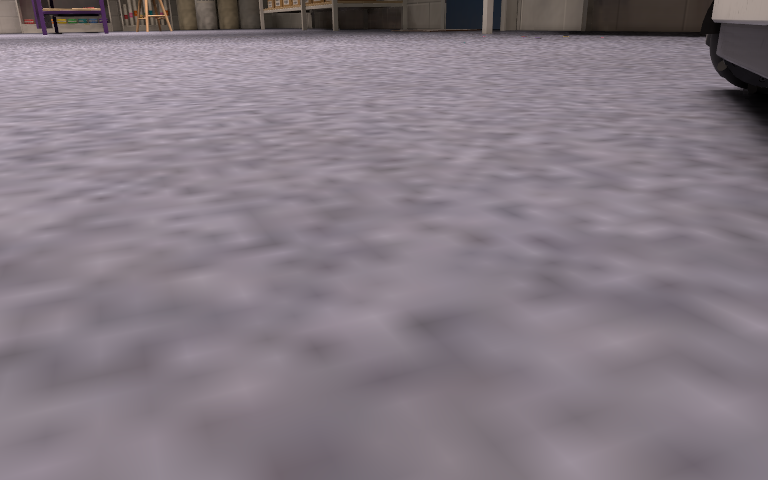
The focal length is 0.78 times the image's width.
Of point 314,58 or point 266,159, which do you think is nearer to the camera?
point 266,159

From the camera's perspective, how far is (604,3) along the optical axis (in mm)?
3441

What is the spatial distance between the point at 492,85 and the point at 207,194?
0.496 m

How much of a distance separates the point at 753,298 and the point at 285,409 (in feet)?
0.414

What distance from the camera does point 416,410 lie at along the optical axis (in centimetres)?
11.6

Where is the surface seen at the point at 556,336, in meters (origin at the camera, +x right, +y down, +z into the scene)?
(0.041, 0.023, 0.143)

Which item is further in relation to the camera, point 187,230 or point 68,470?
point 187,230

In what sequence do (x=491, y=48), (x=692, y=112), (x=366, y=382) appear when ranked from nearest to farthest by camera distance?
(x=366, y=382) → (x=692, y=112) → (x=491, y=48)

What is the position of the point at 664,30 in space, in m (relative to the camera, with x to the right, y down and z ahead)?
(1.445, -1.079, 3.101)

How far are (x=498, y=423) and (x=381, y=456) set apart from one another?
0.92 inches

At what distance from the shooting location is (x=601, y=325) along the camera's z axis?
14.7 centimetres

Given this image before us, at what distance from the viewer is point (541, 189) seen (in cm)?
26.6

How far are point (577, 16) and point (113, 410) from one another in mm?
3990

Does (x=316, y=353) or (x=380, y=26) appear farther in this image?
(x=380, y=26)

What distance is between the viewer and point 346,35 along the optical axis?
3482 mm

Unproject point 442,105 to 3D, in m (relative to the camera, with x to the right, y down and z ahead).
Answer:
(0.052, -0.119, 0.535)

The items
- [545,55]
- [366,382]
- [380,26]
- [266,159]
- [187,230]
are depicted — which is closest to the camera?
[366,382]

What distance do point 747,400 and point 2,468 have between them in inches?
5.40

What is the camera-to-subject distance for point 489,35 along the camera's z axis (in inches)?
115.38

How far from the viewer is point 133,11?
9189mm

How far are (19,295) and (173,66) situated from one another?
103.1 cm

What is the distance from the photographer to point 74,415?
0.117 metres

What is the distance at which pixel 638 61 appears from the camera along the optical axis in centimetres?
102.9
